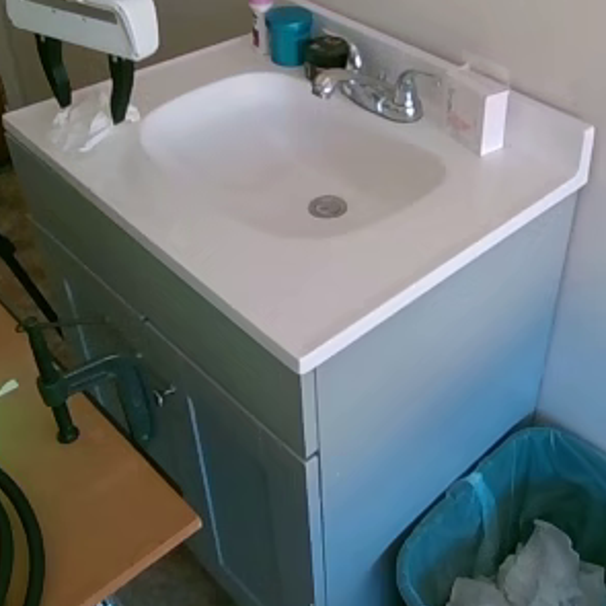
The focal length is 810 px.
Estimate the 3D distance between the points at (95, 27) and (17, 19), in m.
0.123
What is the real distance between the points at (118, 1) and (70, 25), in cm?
9.4
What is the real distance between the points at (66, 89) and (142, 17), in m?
0.185
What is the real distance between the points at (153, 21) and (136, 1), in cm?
3.2
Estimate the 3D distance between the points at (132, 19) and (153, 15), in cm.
3.4
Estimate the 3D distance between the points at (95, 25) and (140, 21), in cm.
6.0
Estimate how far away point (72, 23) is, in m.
0.943
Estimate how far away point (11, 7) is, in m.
0.971
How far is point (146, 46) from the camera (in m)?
0.931
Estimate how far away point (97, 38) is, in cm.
93.7
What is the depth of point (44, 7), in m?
0.950
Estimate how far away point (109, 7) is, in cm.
90.8
